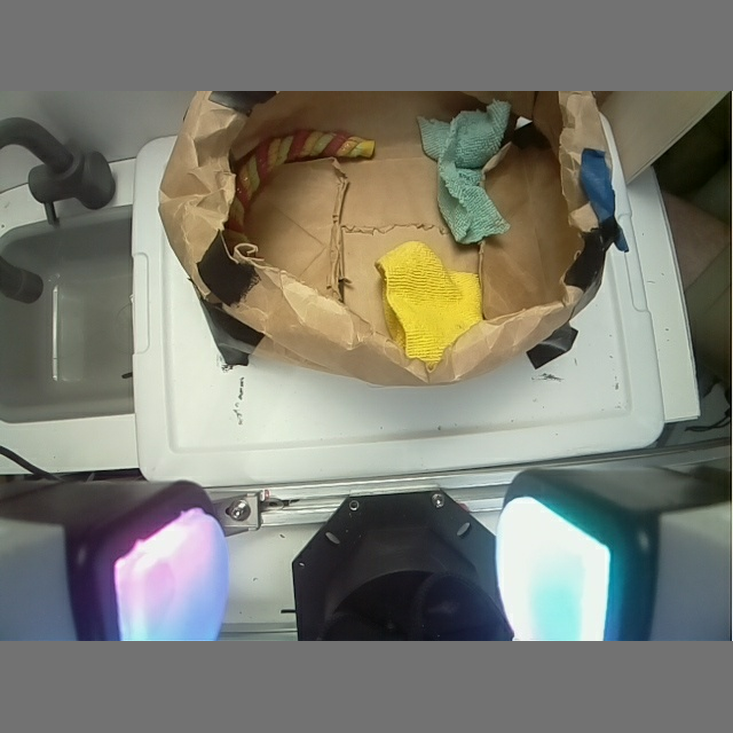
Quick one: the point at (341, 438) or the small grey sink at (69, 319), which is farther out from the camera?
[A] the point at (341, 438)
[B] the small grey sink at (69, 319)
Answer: [B]
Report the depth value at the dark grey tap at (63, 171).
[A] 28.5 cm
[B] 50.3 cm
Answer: [A]
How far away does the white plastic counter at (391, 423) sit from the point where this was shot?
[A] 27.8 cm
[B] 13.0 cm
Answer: [A]
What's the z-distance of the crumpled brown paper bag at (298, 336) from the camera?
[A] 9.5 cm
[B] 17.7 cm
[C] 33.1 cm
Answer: [B]
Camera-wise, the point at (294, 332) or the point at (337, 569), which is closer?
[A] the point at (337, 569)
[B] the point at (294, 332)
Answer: [B]
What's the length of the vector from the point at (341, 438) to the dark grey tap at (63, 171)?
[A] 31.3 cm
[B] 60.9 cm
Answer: [A]
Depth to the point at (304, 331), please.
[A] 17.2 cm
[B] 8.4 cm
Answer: [A]
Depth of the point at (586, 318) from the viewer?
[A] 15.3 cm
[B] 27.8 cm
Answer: [B]
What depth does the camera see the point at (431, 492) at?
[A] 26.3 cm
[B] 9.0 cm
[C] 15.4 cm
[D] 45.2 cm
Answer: [A]
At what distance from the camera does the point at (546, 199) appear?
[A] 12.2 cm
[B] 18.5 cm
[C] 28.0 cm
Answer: [C]
